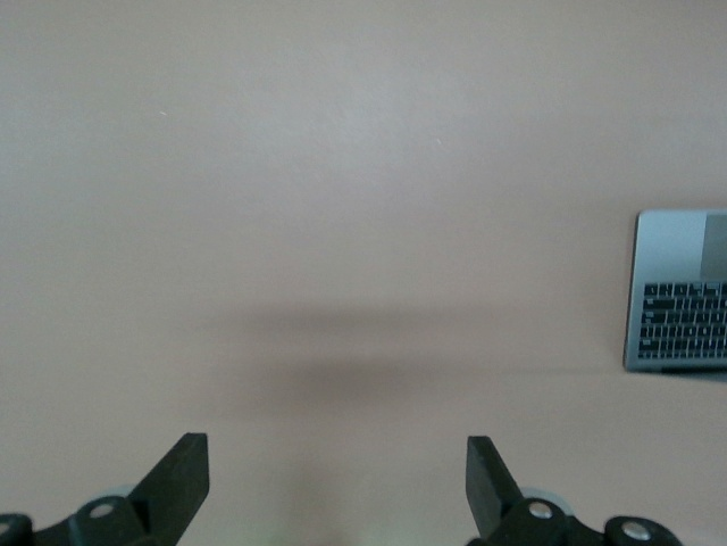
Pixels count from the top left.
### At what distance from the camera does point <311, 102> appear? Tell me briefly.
I'd estimate 51.7 centimeters.

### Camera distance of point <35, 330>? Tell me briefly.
Its depth is about 55.8 centimeters.

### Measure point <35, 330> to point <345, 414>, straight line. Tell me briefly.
approx 41.3 centimeters

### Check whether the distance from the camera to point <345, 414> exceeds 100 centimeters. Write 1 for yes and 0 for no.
0

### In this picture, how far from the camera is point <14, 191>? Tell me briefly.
I'd say 52.9 centimeters.

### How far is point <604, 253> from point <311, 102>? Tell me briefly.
Roughly 40.6 centimeters.

